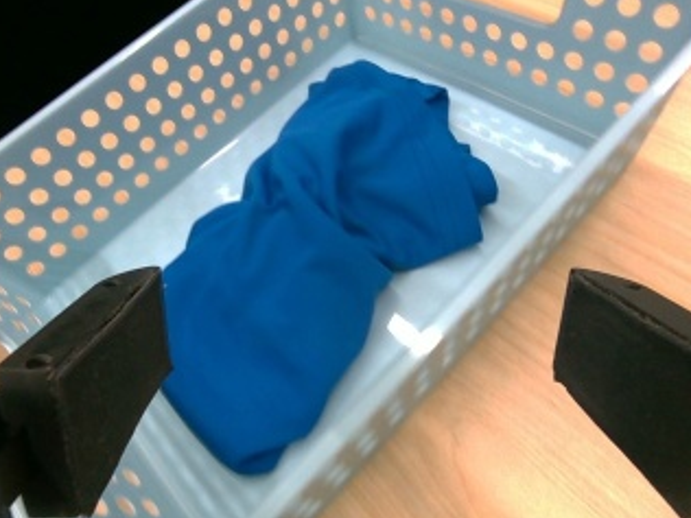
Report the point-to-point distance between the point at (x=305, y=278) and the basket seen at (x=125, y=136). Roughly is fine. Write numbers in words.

Thirteen centimetres.

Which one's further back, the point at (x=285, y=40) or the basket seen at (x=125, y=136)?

The point at (x=285, y=40).

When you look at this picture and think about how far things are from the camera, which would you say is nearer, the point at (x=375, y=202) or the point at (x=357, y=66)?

The point at (x=375, y=202).

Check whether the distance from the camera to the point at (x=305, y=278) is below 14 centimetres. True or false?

False.

